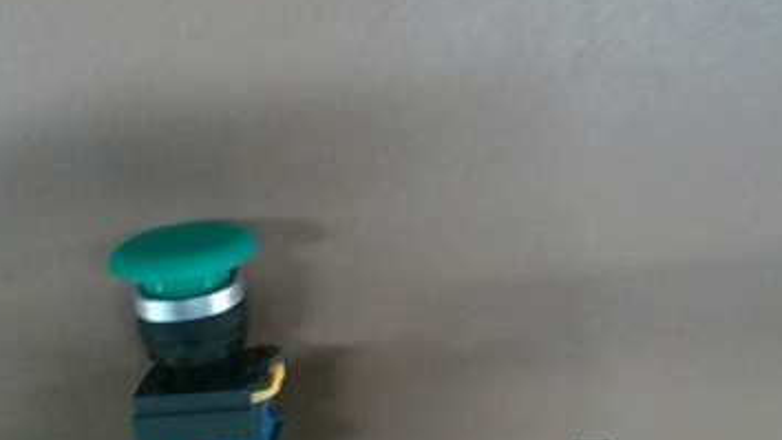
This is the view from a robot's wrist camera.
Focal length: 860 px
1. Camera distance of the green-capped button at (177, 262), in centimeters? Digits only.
22
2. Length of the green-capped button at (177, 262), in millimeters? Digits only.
37
